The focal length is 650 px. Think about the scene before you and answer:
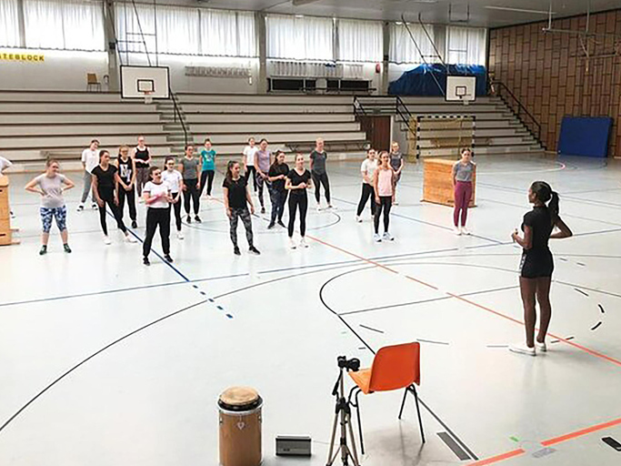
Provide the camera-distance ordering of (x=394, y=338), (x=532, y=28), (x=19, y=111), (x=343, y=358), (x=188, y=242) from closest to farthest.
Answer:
(x=343, y=358)
(x=394, y=338)
(x=188, y=242)
(x=19, y=111)
(x=532, y=28)

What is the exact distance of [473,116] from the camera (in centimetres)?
3153

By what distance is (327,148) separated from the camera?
28726 millimetres

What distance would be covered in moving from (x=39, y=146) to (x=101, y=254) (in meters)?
15.6

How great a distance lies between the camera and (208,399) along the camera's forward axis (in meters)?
5.29

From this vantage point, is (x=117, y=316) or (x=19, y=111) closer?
(x=117, y=316)

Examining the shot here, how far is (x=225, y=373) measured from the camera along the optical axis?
5.80 meters

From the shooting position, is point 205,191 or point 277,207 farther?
point 205,191

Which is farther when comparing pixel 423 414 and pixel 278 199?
pixel 278 199

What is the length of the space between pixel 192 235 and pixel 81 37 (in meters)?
18.6

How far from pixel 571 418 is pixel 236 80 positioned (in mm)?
27523

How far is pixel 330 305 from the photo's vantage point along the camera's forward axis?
784 cm

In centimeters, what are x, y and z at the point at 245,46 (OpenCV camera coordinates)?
(-307, -871, 3040)

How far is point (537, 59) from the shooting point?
1278 inches

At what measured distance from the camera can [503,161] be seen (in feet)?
89.7

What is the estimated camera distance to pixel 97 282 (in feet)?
29.1

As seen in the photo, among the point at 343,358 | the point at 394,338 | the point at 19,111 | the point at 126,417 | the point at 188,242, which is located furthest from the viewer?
the point at 19,111

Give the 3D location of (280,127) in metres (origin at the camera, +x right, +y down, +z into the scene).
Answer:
(-1.31, -4.59, 28.41)

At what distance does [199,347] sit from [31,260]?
497cm

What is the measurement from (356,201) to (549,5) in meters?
16.6

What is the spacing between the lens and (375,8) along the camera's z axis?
2907 centimetres

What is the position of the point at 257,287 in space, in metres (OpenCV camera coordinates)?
(-0.70, 0.72, 8.65)

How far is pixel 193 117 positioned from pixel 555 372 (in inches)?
940
